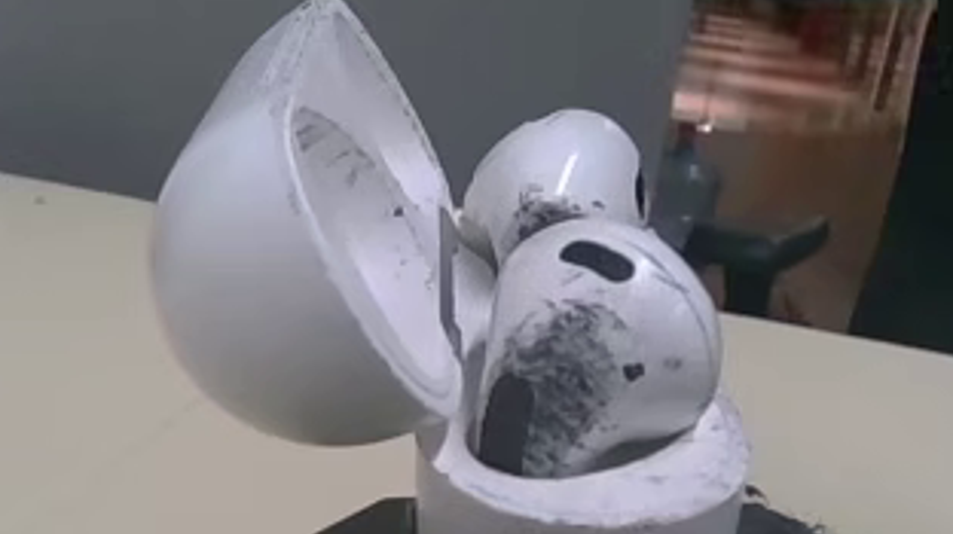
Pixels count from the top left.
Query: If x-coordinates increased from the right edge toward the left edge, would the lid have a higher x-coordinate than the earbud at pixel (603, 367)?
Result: yes
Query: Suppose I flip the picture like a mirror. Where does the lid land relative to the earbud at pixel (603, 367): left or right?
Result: right
